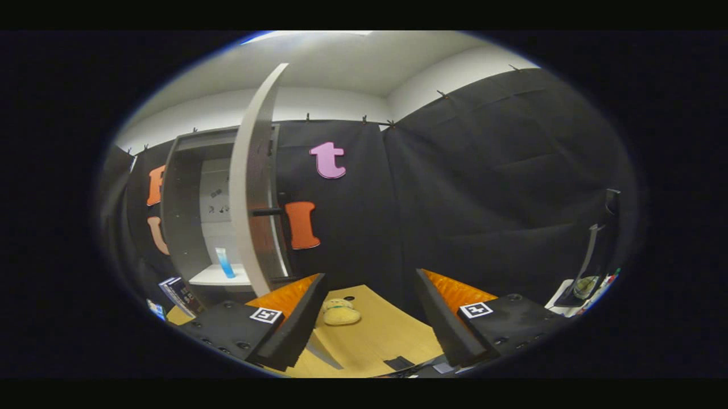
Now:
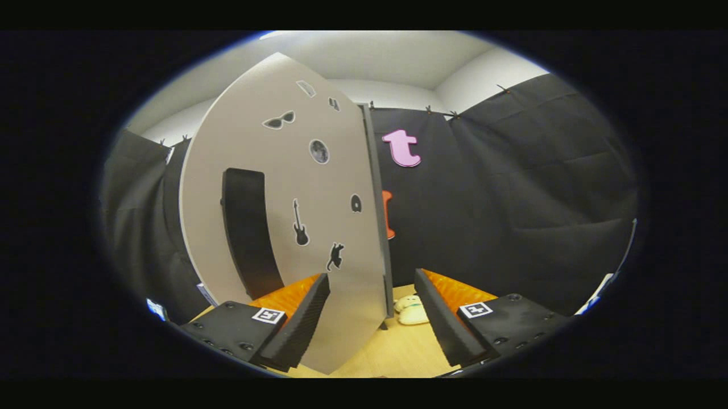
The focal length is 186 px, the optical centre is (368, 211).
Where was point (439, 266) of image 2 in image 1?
[362, 272]
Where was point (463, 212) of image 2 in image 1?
[389, 220]
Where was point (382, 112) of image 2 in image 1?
[315, 125]
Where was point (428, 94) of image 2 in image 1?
[378, 102]
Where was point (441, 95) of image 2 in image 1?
[390, 103]
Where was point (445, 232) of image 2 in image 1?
[369, 239]
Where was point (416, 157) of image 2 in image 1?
[341, 168]
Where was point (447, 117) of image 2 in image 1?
[382, 126]
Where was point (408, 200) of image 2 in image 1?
[330, 210]
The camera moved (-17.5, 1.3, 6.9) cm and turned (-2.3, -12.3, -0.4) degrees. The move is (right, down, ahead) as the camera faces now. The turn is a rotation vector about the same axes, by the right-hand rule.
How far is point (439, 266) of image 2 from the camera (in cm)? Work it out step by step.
Same point in image 1: (362, 272)
Lens distortion: too large to triangulate
Depth by eye: about 87.2 cm
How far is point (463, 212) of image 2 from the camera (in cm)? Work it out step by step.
Same point in image 1: (389, 220)
Lens distortion: too large to triangulate
Depth by eye: about 89.8 cm
